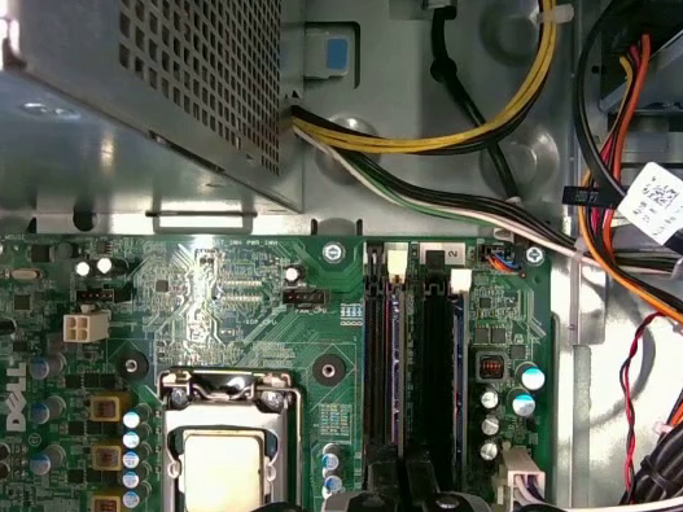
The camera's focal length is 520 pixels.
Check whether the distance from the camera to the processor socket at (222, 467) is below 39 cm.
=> Yes.
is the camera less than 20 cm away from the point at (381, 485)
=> Yes.
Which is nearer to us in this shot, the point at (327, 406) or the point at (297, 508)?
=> The point at (297, 508).
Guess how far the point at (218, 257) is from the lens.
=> 19.4 cm.
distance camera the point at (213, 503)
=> 18.7 cm.
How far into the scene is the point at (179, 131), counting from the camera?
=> 9.0 cm.
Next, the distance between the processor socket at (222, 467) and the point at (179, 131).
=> 13.8 cm.
